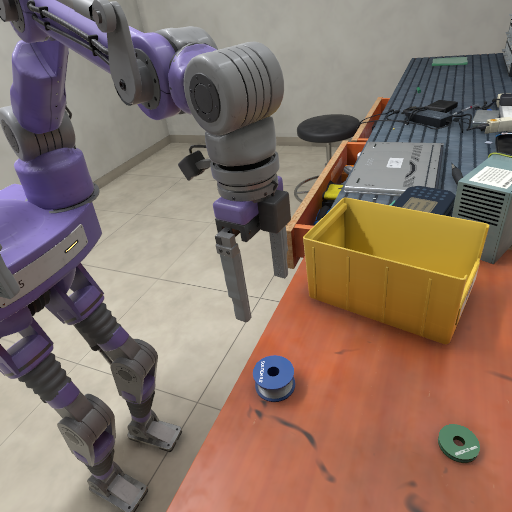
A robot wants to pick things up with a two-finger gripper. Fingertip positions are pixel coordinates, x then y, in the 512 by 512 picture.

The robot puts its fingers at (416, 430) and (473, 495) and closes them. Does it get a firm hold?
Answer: No

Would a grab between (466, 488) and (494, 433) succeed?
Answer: No

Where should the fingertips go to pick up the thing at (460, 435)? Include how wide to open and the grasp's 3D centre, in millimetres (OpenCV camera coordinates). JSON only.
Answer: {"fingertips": [[424, 449], [491, 438]], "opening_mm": 79, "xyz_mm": [230, 214, 453]}

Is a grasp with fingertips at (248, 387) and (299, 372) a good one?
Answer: Yes

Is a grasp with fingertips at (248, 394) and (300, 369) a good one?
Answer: Yes

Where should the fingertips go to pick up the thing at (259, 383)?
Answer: [[247, 385], [302, 377]]

